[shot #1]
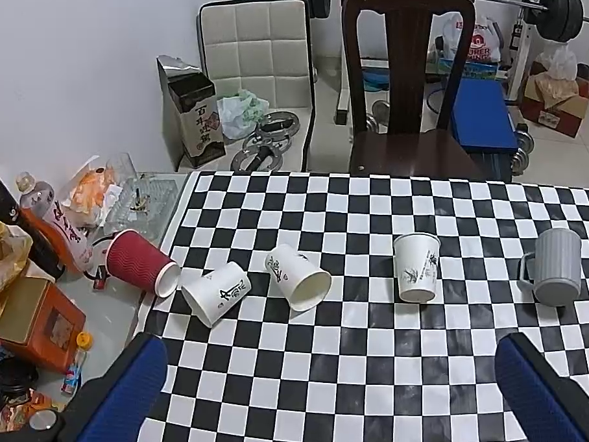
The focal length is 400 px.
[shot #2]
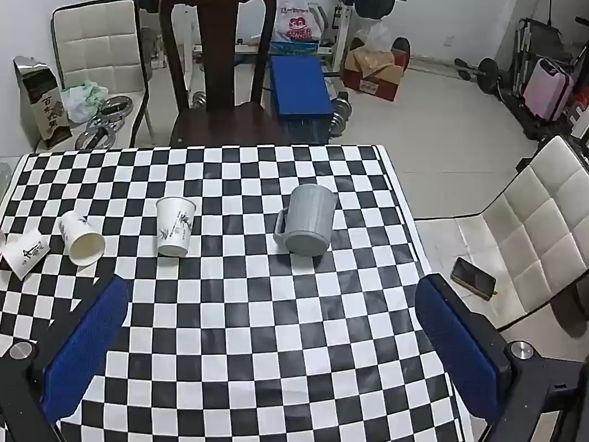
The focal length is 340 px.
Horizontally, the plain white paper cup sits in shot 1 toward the right.
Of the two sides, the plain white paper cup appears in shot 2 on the left.
